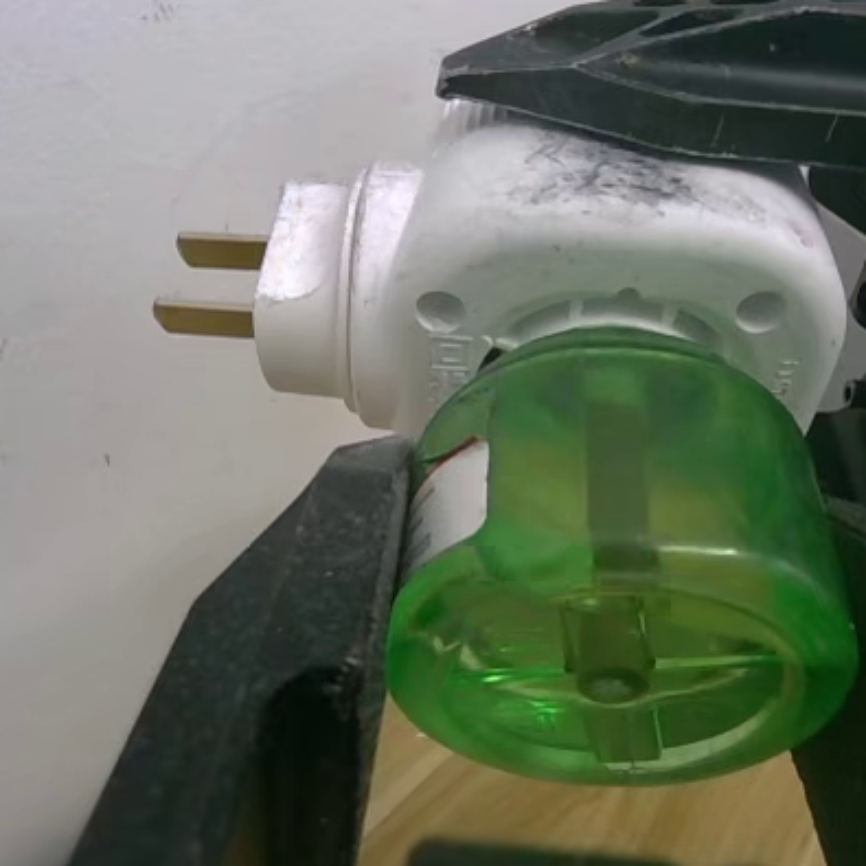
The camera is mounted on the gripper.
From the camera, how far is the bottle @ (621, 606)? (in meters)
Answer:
0.070 meters
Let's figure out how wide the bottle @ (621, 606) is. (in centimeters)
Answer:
3.7 centimeters
